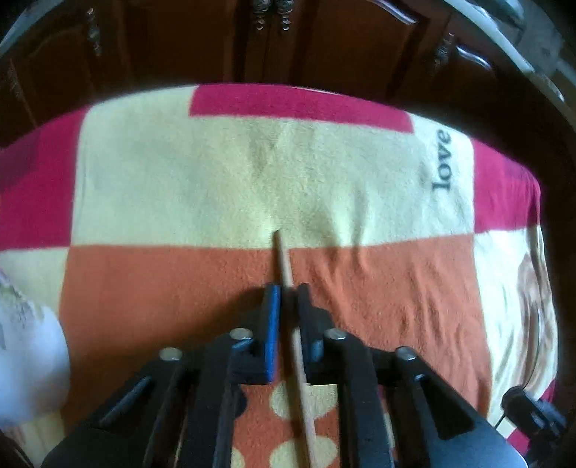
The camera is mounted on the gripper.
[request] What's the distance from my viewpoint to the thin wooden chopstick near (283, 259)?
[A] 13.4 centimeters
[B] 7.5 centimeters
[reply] A
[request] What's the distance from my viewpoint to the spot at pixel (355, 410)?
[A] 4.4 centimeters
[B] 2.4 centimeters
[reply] A
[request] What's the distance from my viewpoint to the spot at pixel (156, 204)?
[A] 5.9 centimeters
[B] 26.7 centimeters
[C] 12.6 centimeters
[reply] C
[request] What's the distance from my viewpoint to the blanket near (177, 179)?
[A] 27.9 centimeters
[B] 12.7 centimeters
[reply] B
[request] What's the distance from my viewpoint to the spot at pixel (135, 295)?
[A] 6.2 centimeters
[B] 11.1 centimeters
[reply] B
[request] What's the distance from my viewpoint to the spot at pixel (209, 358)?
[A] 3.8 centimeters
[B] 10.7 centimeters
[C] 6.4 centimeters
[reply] C
